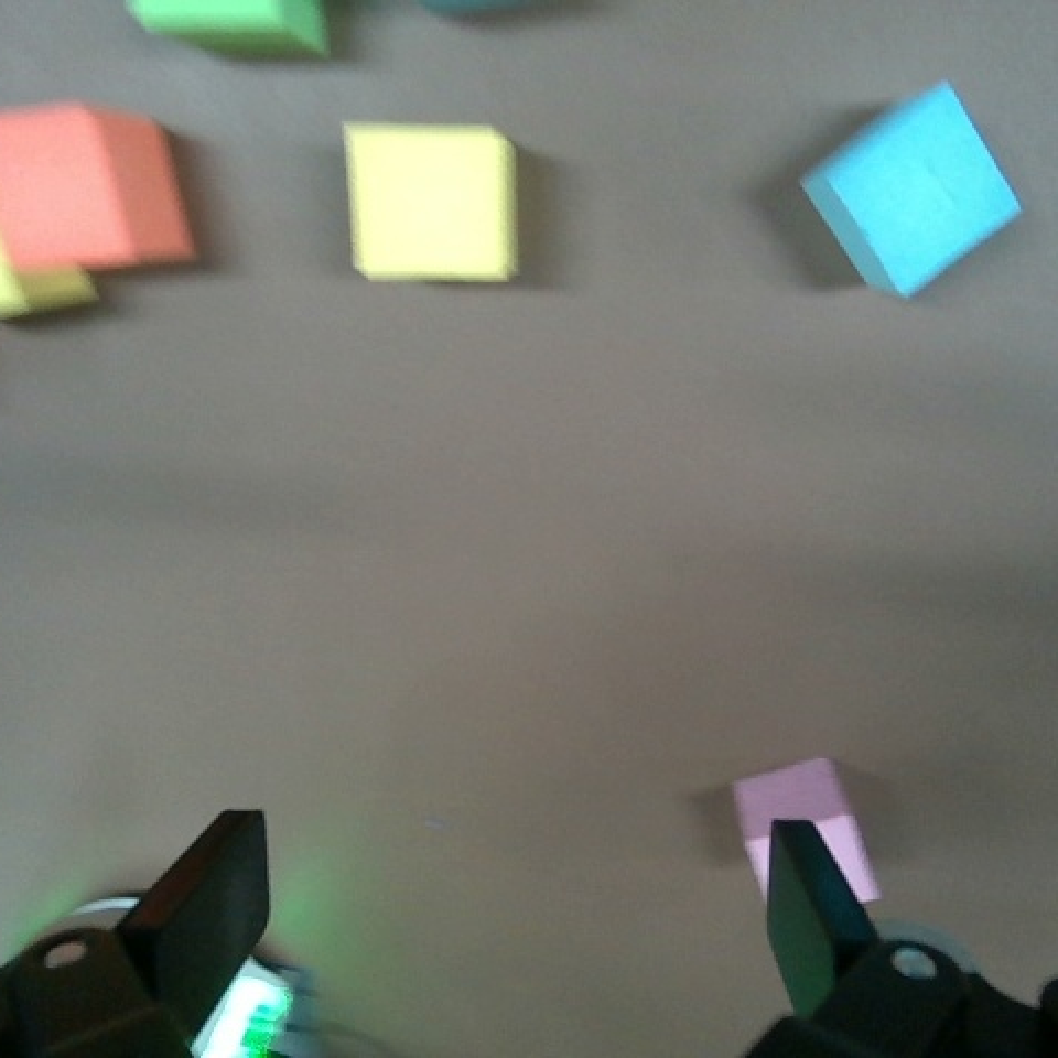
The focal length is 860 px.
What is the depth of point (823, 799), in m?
0.492
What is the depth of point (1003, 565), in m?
0.477
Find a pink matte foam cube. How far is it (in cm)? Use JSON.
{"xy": [799, 792], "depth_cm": 50.5}
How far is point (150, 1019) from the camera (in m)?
0.086
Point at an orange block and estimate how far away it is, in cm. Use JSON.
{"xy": [78, 186], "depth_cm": 37.3}
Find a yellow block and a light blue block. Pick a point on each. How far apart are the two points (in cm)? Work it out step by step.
Yellow block: pixel (430, 186), depth ≈ 36.5 cm
Light blue block: pixel (911, 192), depth ≈ 35.8 cm
Difference across the image ≈ 20.4 cm
Depth difference = 36.5 − 35.8 = 0.7 cm
Straight-line distance = √(difference across the image² + depth difference²) = √(20.4² + 0.7²) = 20.4 cm
